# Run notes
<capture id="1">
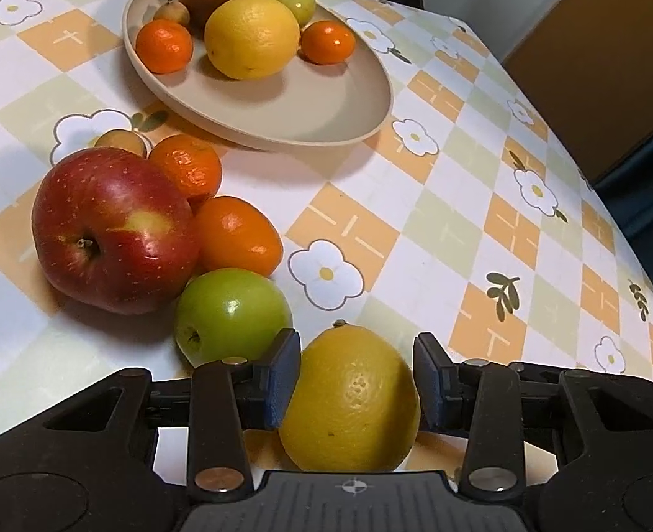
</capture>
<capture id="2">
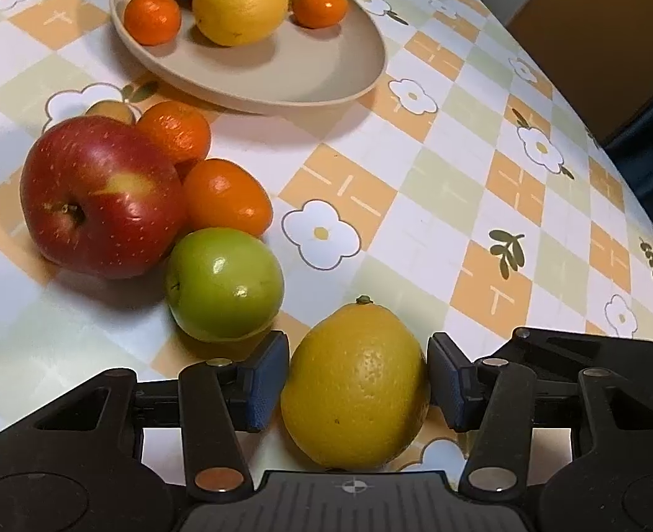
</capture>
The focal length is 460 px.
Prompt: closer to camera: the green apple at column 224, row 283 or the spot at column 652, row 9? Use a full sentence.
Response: Of the two, the green apple at column 224, row 283 and the spot at column 652, row 9, the one nearest the camera is the green apple at column 224, row 283.

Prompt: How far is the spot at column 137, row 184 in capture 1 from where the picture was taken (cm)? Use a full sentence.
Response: The z-distance from the camera to the spot at column 137, row 184 in capture 1 is 15.3 cm.

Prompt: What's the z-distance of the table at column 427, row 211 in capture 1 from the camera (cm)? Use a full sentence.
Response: The camera's distance to the table at column 427, row 211 in capture 1 comes out to 31.3 cm.

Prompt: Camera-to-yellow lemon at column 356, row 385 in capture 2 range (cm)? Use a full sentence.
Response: The yellow lemon at column 356, row 385 in capture 2 appears at a camera distance of 14.4 cm.

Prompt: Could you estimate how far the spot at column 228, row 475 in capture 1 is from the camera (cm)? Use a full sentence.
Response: Looking through the camera, the spot at column 228, row 475 in capture 1 is about 6.5 cm away.

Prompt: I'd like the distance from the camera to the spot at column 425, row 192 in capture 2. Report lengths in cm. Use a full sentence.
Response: The camera is separated from the spot at column 425, row 192 in capture 2 by 29.1 cm.

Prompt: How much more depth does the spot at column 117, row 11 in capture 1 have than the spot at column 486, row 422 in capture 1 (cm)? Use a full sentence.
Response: The spot at column 117, row 11 in capture 1 is more remote from the camera than the spot at column 486, row 422 in capture 1 by 19.8 cm.

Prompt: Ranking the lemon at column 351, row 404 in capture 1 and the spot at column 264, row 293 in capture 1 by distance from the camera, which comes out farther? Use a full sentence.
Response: Comparing the spot at column 264, row 293 in capture 1 and the lemon at column 351, row 404 in capture 1, the more distant object is the spot at column 264, row 293 in capture 1.

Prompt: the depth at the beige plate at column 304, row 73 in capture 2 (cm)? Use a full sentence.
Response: The range from the camera to the beige plate at column 304, row 73 in capture 2 is 29.4 cm.

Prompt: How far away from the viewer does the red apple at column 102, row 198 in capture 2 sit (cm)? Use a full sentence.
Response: The estimated depth of the red apple at column 102, row 198 in capture 2 from the camera is 14.5 cm.

